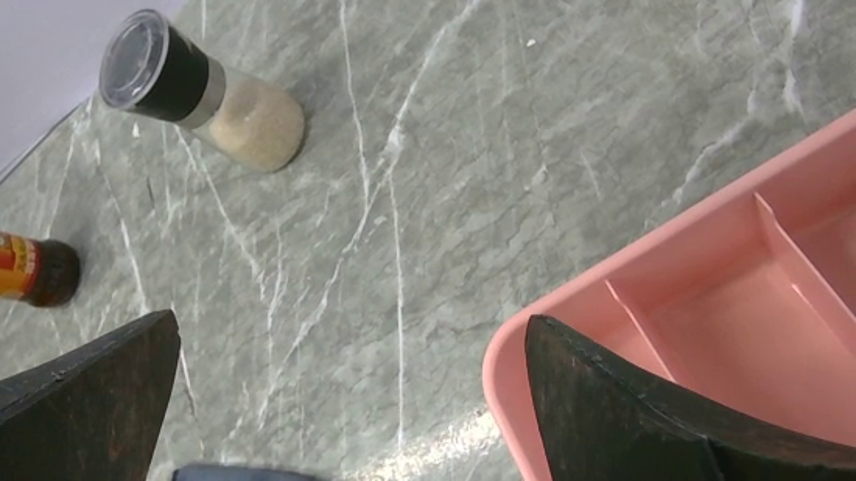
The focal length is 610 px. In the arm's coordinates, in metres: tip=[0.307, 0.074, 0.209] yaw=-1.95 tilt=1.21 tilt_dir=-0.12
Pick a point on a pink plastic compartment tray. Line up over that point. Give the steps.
Pink plastic compartment tray: at (670, 321)
Going straight down, the gripper lands at: (589, 373)
Error right in the picture ≈ 0.041 m
Error up in the picture ≈ 0.022 m
Picture right, in the arm's axes = (cos(yaw), sin(yaw)) = (cos(-1.95), sin(-1.95)) = (-0.370, -0.929)
Picture up, in the arm's axes = (-sin(yaw), cos(yaw)) = (0.929, -0.370)
Move = error right × picture right + error up × picture up = 0.041 × (-0.370, -0.929) + 0.022 × (0.929, -0.370) = (0.005, -0.046) m
New position = tip + move = (0.307, 0.074) + (0.005, -0.046) = (0.312, 0.028) m
Length of the move = √(0.005² + (-0.046)²) = 0.046 m
Lined up to begin with (within 0.02 m)? 0.046 ≥ 0.02, so no
